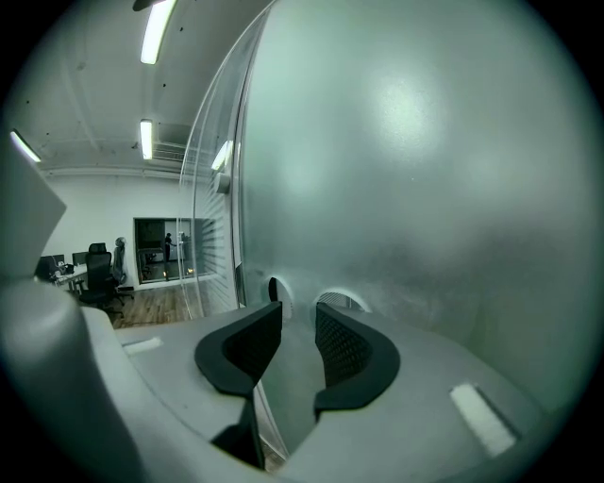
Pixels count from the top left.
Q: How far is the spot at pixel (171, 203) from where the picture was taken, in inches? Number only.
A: 122.0
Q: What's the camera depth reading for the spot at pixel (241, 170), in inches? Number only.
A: 7.3
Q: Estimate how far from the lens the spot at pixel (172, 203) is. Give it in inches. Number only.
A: 122.6
